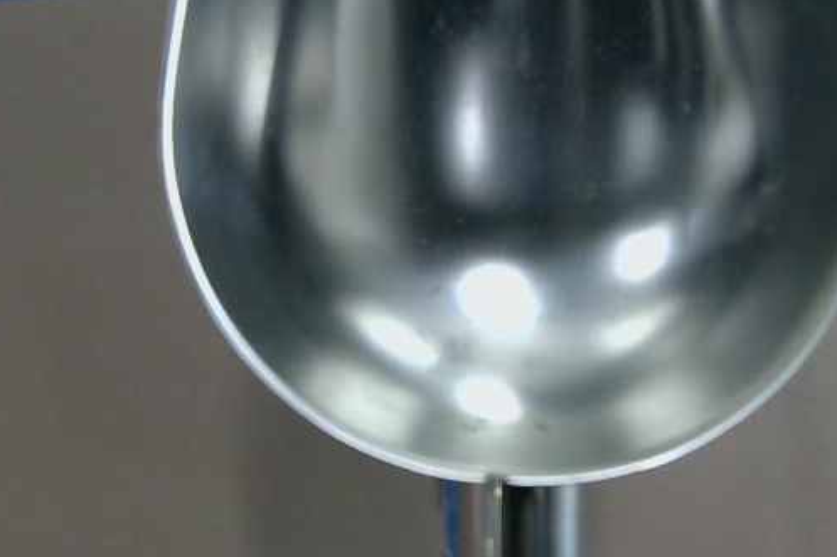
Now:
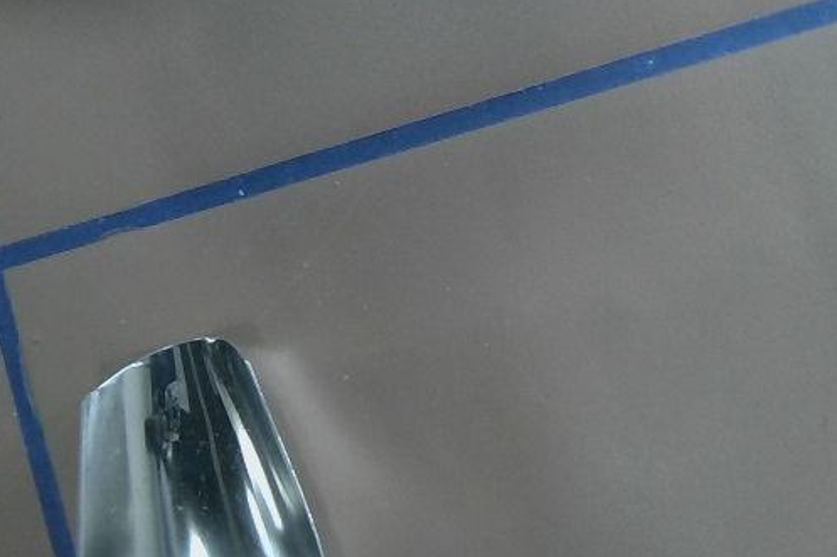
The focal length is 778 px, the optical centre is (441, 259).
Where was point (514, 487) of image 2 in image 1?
out of view
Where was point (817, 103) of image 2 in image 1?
out of view
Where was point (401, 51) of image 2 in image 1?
out of view
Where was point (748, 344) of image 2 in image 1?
out of view
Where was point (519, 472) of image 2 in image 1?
out of view
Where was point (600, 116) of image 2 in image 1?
out of view
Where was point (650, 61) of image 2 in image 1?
out of view
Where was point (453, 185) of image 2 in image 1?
out of view
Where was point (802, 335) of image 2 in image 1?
out of view
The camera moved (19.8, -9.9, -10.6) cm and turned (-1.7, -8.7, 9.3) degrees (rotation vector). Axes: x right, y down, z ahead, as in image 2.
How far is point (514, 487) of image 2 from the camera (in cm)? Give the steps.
Same point in image 1: out of view, so can't triangulate
Estimated depth ≈ 31.1 cm
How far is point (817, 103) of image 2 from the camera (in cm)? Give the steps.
Same point in image 1: out of view, so can't triangulate
Estimated depth ≈ 29.6 cm
